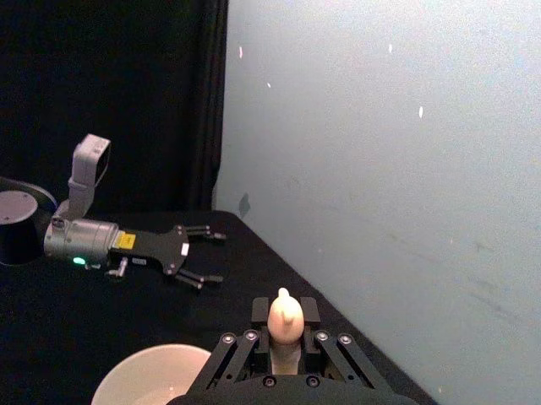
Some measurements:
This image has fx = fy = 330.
Less than 400 millimetres between the lens and the spot at (x=281, y=207)? True or false? false
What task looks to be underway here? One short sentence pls A gripper seems to be holding a pale, rounded object close to a white bowl, maybe to move it.
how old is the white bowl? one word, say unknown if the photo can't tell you Unknown
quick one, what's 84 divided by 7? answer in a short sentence 84 divided by 7 is 12.
Of the spot at (x=532, y=241) and the spot at (x=281, y=380), which has the smaller depth? the spot at (x=281, y=380)
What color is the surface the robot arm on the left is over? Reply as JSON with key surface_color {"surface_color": "black"}
Determine whether the spot at (x=285, y=319) is located at a distance greater than 70 millimetres from the camera. True or false? true
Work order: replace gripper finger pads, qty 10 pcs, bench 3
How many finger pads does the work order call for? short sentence The work order calls for 10 pcs of gripper finger pads.
How far from the camera would you say the spot at (x=153, y=375) is? 359 millimetres
